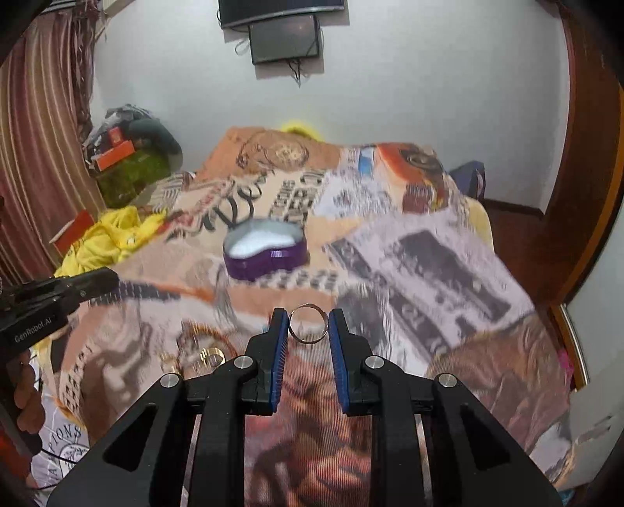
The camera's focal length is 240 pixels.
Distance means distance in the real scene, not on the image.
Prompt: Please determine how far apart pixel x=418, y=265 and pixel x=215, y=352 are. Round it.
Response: 24 cm.

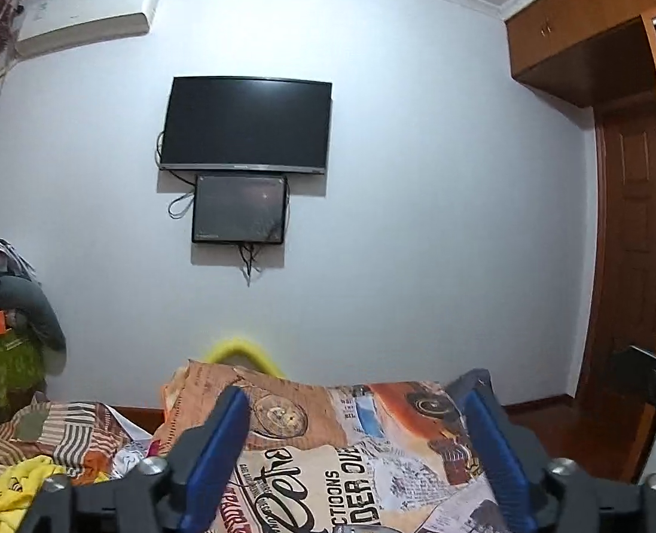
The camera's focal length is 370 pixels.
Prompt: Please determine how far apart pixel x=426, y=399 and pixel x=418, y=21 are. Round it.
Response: 188 cm.

